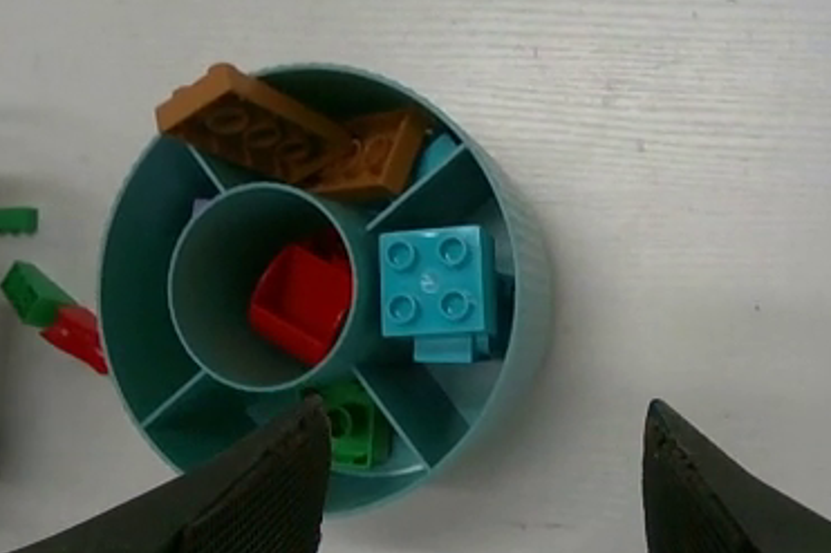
### Someone faces the lens and wants the blue brick @ (x=440, y=283). Starting from the red brick @ (x=301, y=305), which way should they reach, their left or right?
left

### If the arm must stay on the far side of the blue brick @ (x=440, y=283) from the red brick @ (x=301, y=305), which side of the blue brick @ (x=440, y=283) should it be on, right or left?
right

